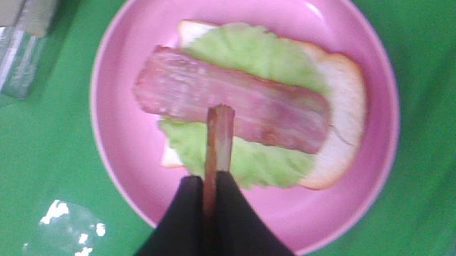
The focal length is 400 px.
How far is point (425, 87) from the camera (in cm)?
28.0
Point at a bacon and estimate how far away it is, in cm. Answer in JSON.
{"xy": [177, 86], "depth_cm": 27.6}
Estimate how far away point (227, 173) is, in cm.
11.7
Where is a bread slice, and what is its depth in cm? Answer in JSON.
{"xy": [342, 73], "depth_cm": 26.7}
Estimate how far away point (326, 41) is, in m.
0.276
